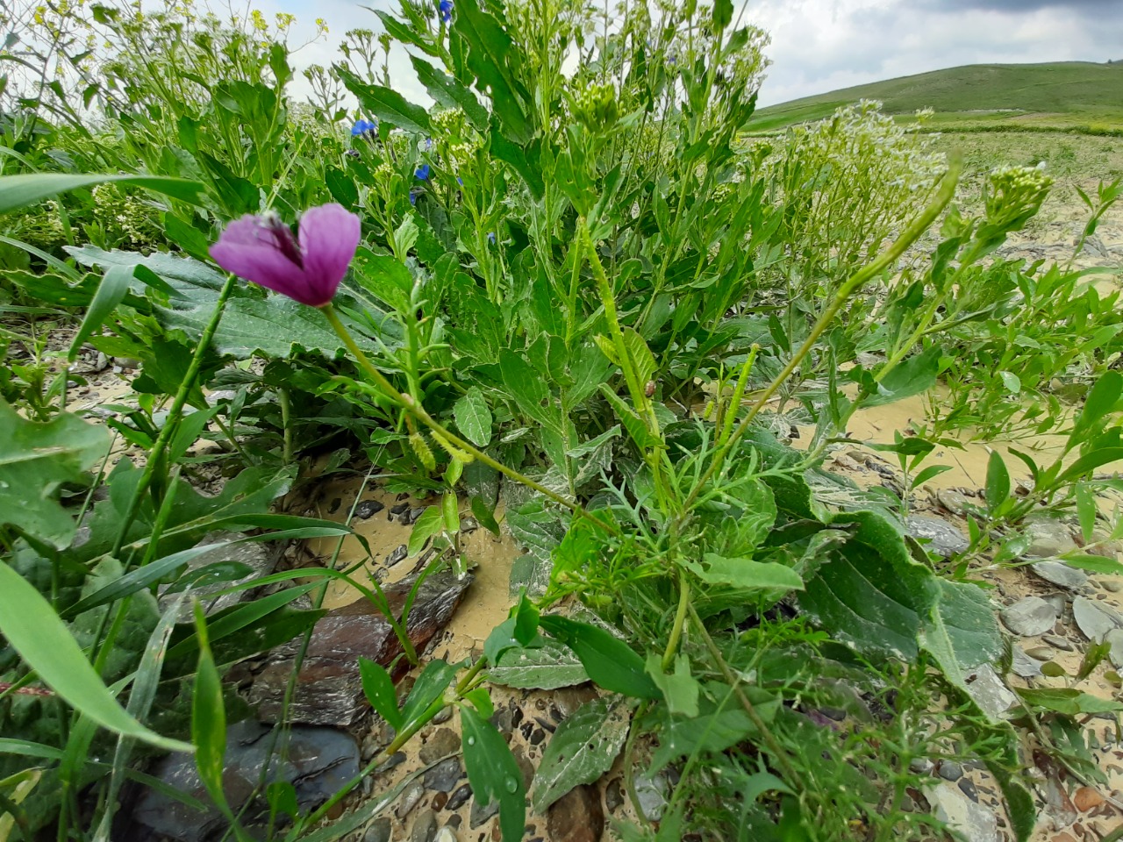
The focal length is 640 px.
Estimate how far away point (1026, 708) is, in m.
0.300
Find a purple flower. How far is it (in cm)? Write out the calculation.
Pixel: (292, 253)
Edges: (211, 255), (354, 251)
Span in pixels = √((354 − 211)² + (255 − 251)²) = 143 px
True span ≈ 4.2 cm
Distance = focal length × true span ÷ span in pixels = 640 × 4.2 ÷ 143 = 18.8 cm
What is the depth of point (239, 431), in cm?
49.9
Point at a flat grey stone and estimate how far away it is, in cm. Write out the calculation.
Pixel: (935, 534)
Edges: (905, 519), (965, 549)
Span in pixels = √((965 − 905)² + (549 − 519)²) = 67 px
True span ≈ 4.3 cm
Distance = focal length × true span ÷ span in pixels = 640 × 4.3 ÷ 67 = 41.1 cm
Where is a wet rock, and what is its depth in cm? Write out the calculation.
Pixel: (346, 646)
Edges: (259, 714), (469, 575)
Span in pixels = √((469 − 259)² + (714 − 575)²) = 252 px
True span ≈ 13.4 cm
Distance = focal length × true span ÷ span in pixels = 640 × 13.4 ÷ 252 = 34.0 cm
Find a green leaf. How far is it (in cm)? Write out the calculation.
Pixel: (747, 574)
Edges: (688, 566), (802, 581)
Span in pixels = √((802 − 688)² + (581 − 566)²) = 115 px
True span ≈ 3.9 cm
Distance = focal length × true span ÷ span in pixels = 640 × 3.9 ÷ 115 = 21.7 cm
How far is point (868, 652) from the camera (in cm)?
29.7
